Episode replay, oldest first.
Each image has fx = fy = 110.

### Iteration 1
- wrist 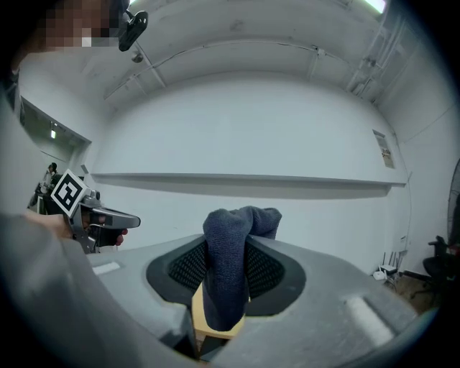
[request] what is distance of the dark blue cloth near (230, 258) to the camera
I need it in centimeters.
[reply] 8.4
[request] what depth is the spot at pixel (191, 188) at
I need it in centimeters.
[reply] 102.9
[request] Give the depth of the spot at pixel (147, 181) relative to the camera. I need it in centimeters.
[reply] 113.9
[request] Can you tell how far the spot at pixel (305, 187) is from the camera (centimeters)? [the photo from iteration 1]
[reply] 86.9

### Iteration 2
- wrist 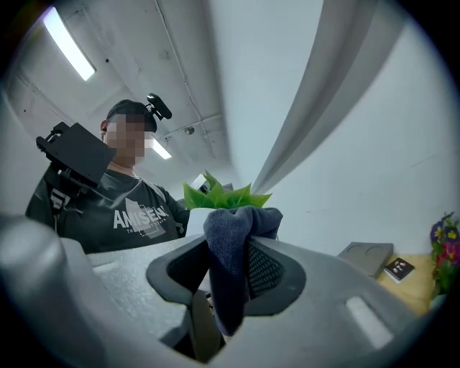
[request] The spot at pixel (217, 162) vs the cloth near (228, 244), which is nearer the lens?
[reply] cloth near (228, 244)
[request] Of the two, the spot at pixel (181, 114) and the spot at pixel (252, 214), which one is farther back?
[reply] spot at pixel (181, 114)
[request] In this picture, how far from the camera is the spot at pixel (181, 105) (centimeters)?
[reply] 176.1
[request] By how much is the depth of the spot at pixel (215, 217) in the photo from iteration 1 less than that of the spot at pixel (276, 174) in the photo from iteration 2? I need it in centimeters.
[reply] 100.6
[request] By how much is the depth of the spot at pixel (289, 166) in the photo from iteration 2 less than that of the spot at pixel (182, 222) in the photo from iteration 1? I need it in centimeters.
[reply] 15.4
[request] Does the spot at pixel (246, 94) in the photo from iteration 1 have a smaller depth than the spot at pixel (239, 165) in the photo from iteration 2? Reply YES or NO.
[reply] YES
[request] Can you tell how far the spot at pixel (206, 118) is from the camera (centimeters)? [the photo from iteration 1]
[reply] 101.3
